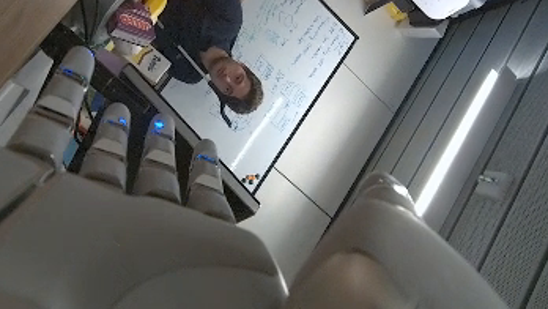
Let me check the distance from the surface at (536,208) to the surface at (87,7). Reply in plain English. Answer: Roughly 178 cm.
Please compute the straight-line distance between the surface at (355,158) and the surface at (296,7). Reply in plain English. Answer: Approximately 109 cm.
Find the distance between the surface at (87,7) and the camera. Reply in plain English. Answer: About 52 cm from the camera.
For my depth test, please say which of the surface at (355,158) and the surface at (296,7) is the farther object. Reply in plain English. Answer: I'd go with the surface at (355,158).
